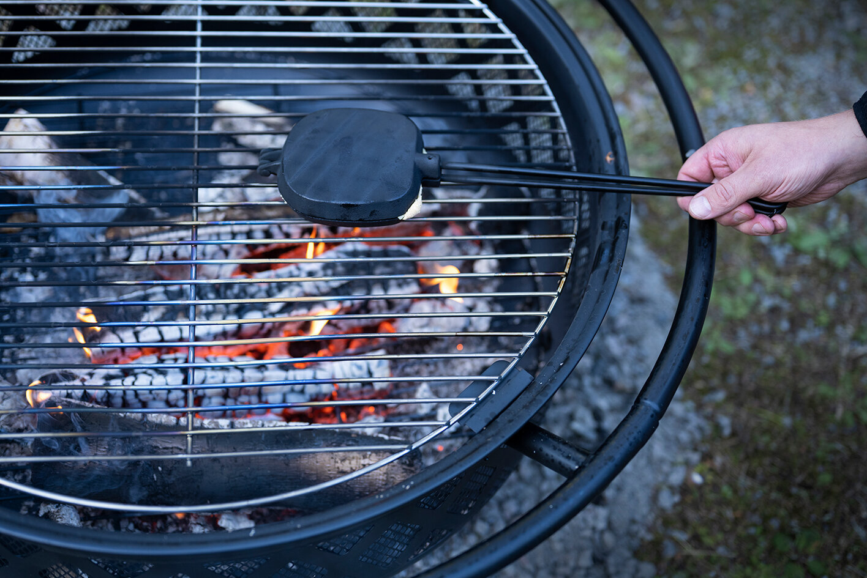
the long metal handle depth: 35.9 in
estimated 3D distance, the spot at pixel x=697, y=164 to the long metal handle near x=589, y=183: 6.1 in
the black pie iron depth value: 33.5 in
sensor-to-spot at pixel x=491, y=405 distance: 33.0 in
the spot at pixel x=697, y=164 observed depth: 37.1 in
depth of the spot at pixel x=523, y=385: 33.4 in
camera depth of the spot at pixel x=763, y=217: 35.5 in
Euclidean the spot at pixel x=523, y=385–the black pie iron near x=401, y=164: 11.8 in
